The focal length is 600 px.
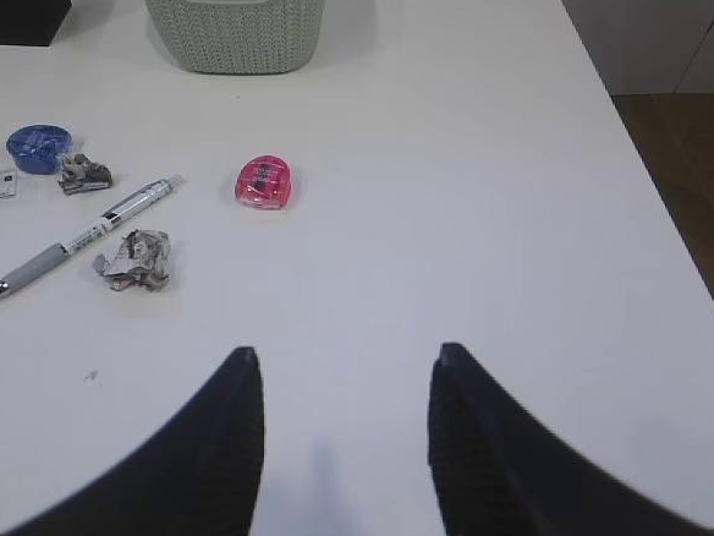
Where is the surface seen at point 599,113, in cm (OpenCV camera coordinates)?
(20.3, -13.0, 50.1)

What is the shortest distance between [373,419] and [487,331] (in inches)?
3.61

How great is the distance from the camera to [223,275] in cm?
39.5

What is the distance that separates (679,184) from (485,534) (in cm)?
153.1

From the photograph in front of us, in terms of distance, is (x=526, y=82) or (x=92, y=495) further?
(x=526, y=82)

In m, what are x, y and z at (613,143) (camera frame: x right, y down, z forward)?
(0.204, -0.099, 0.479)

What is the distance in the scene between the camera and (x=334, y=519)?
313 millimetres

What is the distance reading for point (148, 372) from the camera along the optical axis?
355 millimetres

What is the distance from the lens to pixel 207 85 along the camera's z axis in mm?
511

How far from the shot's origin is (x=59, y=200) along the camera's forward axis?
16.90 inches

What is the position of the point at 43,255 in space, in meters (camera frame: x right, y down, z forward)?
(-0.203, -0.008, 0.389)

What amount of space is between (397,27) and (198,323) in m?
0.359

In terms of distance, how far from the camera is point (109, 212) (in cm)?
41.2

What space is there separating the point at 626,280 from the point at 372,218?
0.174 meters

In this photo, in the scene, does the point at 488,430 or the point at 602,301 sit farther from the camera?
the point at 602,301

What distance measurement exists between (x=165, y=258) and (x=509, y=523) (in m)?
0.357

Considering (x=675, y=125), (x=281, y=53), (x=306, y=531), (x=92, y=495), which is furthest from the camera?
(x=675, y=125)

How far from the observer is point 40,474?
32.1 cm

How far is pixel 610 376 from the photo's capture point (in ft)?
1.188

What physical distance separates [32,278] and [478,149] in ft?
1.089

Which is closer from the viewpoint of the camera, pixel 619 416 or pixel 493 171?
pixel 619 416

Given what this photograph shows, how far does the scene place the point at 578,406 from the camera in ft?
1.150

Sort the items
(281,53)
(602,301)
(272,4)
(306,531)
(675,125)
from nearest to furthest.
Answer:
1. (306,531)
2. (602,301)
3. (272,4)
4. (281,53)
5. (675,125)
